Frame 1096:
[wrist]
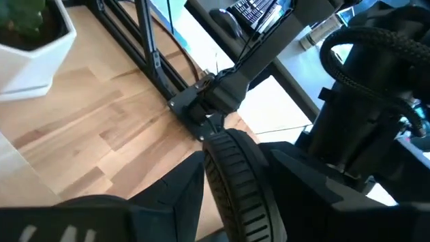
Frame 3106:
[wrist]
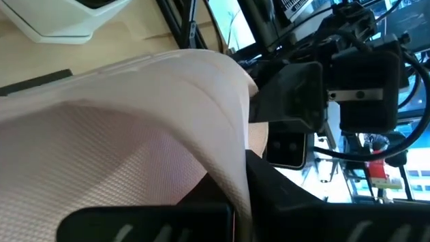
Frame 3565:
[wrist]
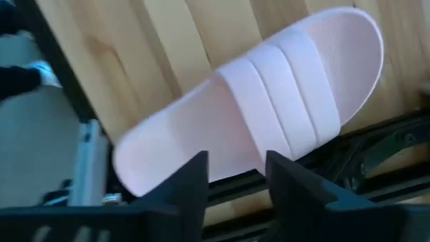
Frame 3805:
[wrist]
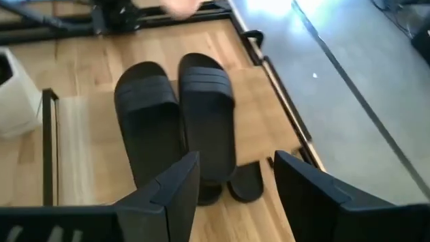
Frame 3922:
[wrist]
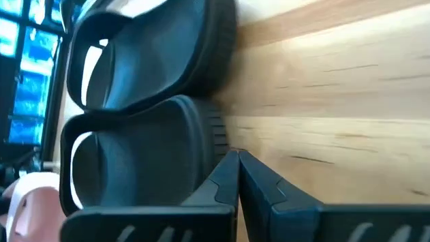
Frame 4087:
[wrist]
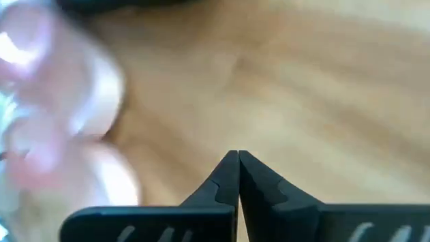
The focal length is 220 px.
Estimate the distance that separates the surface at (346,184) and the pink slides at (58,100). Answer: 28.3 cm
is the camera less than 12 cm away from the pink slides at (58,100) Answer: no
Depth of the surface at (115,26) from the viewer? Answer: 21.2 cm
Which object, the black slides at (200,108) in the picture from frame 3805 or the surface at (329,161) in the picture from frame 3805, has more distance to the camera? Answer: the surface at (329,161) in the picture from frame 3805
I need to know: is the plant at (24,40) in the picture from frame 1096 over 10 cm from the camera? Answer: yes
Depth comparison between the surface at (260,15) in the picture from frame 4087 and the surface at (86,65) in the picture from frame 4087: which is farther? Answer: the surface at (86,65) in the picture from frame 4087
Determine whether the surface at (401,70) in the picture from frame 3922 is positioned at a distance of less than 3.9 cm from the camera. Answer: no
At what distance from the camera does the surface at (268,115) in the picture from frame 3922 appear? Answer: 12.0 cm
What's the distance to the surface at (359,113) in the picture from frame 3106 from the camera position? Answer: 19.5 cm
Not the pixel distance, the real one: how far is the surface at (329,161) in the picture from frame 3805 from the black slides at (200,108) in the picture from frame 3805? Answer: 150.4 cm
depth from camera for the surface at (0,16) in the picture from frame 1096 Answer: 26.1 cm
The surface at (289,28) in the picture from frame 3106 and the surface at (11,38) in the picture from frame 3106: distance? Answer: 75.6 cm
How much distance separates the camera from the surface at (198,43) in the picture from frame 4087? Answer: 16.3 cm
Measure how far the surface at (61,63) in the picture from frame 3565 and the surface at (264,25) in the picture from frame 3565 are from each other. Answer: 20.3 cm
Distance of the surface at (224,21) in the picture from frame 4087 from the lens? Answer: 15.0 cm
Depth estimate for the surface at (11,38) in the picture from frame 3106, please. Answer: 31.0 cm
